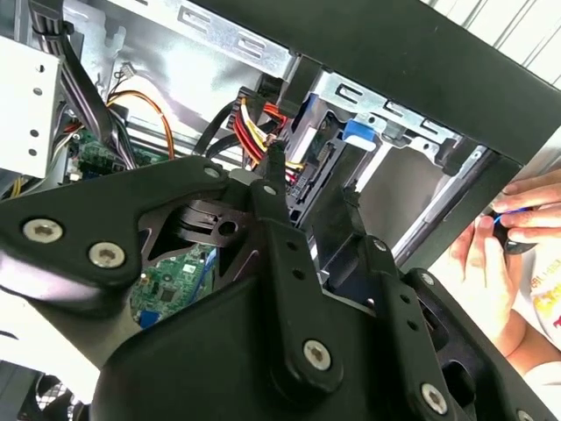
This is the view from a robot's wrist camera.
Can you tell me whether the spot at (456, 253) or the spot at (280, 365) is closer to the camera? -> spot at (280, 365)
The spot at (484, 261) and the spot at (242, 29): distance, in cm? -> 39.5
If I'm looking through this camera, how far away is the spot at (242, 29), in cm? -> 13.1
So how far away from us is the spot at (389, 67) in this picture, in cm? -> 14.4
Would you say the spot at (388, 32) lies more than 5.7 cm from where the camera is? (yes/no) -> Yes
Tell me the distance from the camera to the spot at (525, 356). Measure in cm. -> 61.5
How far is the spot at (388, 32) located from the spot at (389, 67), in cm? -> 1.4
